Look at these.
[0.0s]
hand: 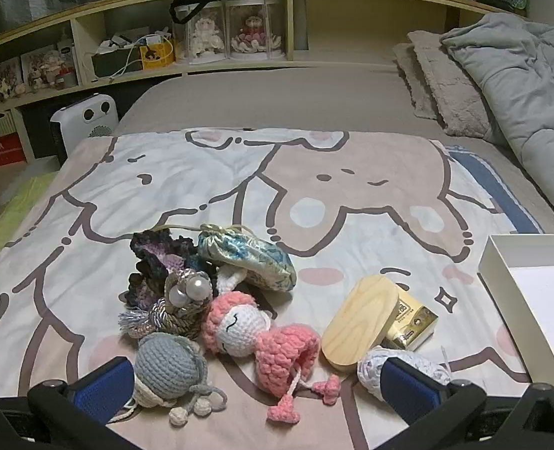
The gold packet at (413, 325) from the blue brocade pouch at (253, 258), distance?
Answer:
Roughly 15.7 cm
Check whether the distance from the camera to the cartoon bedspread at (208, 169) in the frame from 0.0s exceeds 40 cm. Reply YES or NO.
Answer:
YES
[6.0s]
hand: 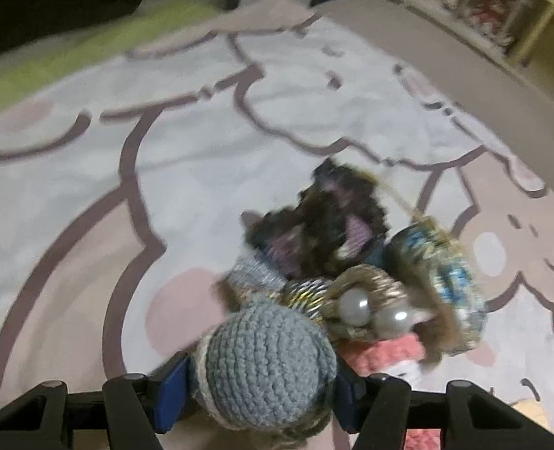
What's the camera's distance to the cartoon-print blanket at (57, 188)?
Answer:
Roughly 21.0 cm
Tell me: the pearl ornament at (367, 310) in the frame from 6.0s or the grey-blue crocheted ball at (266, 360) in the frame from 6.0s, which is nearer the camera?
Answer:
The grey-blue crocheted ball
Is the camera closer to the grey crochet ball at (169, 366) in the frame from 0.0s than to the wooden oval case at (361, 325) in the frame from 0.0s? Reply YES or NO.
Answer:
YES
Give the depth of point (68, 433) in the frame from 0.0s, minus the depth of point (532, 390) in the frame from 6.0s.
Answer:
-20.0 cm
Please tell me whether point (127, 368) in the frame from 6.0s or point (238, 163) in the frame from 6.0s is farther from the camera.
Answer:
Point (238, 163) in the frame from 6.0s
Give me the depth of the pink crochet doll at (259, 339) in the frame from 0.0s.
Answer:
Roughly 28.7 cm
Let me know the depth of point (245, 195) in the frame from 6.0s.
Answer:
Roughly 27.1 cm
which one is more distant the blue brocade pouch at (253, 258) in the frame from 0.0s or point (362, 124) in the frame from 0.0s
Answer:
Point (362, 124) in the frame from 0.0s
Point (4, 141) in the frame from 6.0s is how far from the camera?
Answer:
Roughly 21.3 cm
